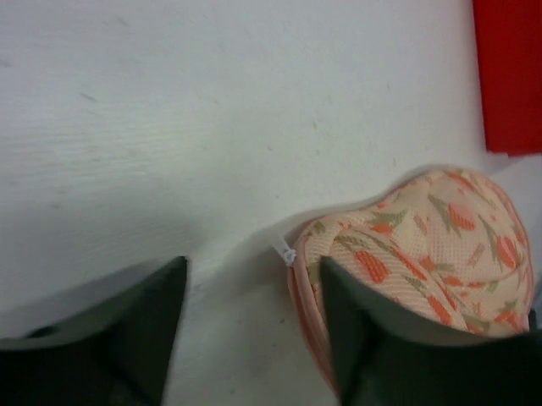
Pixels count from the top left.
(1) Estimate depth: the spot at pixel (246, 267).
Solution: About 19.3 centimetres.
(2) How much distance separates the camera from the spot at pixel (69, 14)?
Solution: About 13.6 centimetres.
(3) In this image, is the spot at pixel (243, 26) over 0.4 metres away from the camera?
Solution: No.
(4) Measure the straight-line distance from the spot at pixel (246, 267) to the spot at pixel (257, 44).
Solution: About 13.2 centimetres.
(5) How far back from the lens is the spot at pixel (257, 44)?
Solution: About 19.5 centimetres.
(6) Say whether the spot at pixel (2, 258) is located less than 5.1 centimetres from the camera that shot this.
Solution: No.
